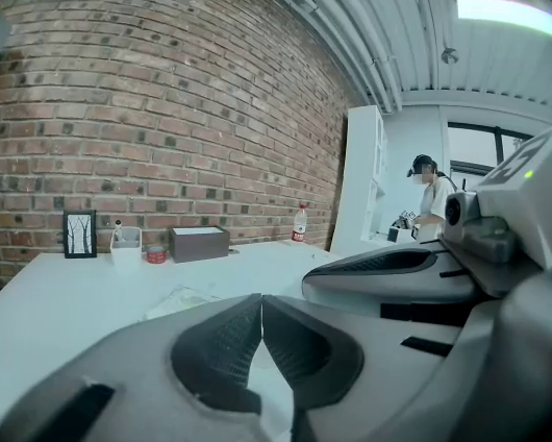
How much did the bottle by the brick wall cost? I can't tell from the photo.
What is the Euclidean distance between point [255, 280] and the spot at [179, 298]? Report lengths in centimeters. They're about 25.5 cm apart.
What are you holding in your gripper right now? Nothing that I can see.
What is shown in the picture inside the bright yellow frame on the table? The frame is black, not yellow, and its picture shows bare trees.
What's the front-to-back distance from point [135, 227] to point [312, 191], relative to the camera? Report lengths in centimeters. Estimated 68.8 cm.
